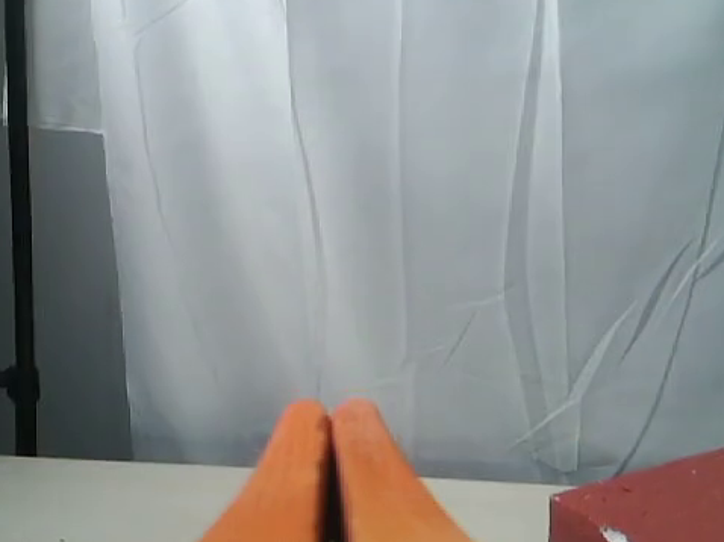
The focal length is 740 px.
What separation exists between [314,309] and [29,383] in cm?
32.7

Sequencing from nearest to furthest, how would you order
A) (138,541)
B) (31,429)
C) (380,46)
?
1. (138,541)
2. (380,46)
3. (31,429)

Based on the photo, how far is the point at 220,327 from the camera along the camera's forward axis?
2.585ft

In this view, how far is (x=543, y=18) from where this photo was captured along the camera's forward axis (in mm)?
695

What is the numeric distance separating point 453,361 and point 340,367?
0.382 feet

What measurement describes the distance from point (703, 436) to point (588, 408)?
0.109m

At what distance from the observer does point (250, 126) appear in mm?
742

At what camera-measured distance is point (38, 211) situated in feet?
2.612

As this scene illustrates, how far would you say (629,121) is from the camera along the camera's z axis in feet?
2.312

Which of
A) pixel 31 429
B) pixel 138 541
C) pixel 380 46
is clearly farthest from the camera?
pixel 31 429

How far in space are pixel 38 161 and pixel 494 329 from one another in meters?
0.509

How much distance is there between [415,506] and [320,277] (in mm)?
681

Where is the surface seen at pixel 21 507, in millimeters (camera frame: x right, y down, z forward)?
(-300, 209, 651)

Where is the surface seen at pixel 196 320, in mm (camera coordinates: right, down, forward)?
(-177, 53, 790)

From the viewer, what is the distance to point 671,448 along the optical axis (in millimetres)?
745

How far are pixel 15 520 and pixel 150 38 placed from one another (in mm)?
465

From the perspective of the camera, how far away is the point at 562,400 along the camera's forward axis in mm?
749

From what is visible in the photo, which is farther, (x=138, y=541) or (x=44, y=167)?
(x=44, y=167)

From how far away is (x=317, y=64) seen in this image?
0.723 meters

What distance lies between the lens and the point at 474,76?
71.0 cm

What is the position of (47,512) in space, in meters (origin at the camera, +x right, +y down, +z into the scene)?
(-0.273, 0.210, 0.643)

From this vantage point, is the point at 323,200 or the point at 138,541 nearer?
the point at 138,541
